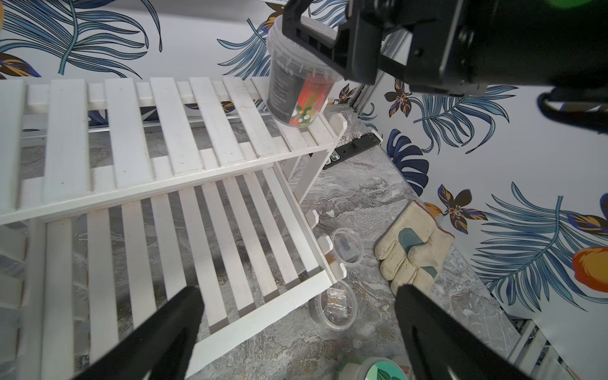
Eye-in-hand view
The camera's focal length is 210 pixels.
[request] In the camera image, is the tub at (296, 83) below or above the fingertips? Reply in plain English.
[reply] The tub at (296, 83) appears above the fingertips in the camera image.
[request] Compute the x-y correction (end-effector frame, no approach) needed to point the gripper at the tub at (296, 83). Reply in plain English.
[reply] Getting the TCP in line with the tub at (296, 83) takes 0.2 cm left and 7.4 cm up.
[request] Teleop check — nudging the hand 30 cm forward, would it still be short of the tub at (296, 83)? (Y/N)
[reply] N
